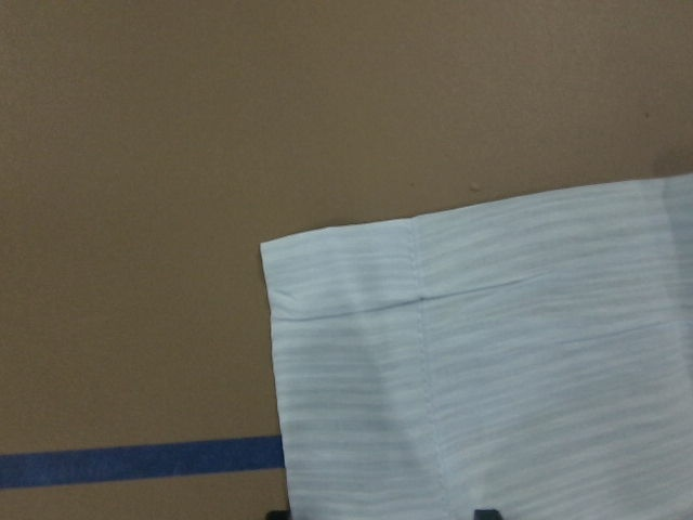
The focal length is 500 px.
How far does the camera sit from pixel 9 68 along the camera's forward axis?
0.160 meters

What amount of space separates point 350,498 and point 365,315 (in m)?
0.056

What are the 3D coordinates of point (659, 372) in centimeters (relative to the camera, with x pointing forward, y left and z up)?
(16.6, -10.4, -3.6)

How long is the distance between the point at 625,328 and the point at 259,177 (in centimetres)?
13.1

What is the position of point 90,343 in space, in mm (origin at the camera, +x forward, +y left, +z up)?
(154, 79, -25)

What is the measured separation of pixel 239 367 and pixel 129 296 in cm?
4.1

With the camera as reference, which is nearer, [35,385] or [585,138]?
[35,385]

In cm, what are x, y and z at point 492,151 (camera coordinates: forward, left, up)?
(17.0, -4.9, 3.8)

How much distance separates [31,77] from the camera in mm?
160

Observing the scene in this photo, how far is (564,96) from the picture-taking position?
0.174 meters

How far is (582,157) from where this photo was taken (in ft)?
0.567

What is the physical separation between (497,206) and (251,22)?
0.336ft

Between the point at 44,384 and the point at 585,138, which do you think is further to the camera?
the point at 585,138

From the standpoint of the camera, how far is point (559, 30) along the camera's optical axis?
0.579 feet

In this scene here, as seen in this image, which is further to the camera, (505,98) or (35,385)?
(505,98)

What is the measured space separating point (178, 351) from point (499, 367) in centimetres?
10.2

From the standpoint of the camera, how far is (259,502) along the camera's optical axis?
0.154 m

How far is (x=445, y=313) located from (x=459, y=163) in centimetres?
5.1

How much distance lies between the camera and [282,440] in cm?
15.7

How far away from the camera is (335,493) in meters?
0.155

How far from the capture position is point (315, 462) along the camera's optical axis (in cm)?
15.5
